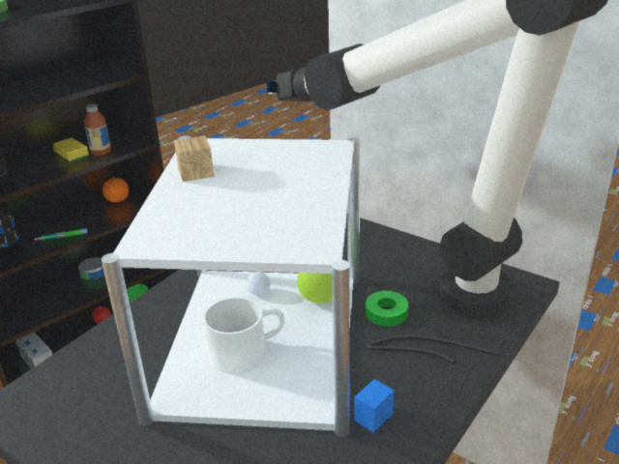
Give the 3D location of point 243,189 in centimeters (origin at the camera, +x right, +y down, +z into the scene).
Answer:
(-9.2, -5.9, 95.2)

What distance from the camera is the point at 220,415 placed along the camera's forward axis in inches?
37.24

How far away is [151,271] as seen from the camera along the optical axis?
2222mm

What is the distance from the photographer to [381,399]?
91.7 cm

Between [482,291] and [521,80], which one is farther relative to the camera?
[482,291]

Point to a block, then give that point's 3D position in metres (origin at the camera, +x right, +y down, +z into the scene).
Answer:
(373, 405), at (0.086, 0.231, 0.909)

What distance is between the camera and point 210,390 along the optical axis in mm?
988

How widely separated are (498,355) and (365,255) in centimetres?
34.2

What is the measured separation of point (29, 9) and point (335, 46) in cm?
81.4

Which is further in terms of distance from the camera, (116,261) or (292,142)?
(292,142)

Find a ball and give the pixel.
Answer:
[258,283]

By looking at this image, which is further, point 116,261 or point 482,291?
point 482,291

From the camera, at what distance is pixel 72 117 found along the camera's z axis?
205.1 cm

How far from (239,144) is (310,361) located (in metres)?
0.356

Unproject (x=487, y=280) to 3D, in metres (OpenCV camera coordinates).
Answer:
(0.291, 0.080, 1.115)

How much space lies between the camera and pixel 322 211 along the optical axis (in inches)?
35.21

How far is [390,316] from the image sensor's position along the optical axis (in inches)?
43.59

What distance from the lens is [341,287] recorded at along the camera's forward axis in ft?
2.597

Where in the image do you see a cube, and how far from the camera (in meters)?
(193, 159), 0.965 meters

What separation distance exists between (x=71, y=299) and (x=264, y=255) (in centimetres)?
147.6
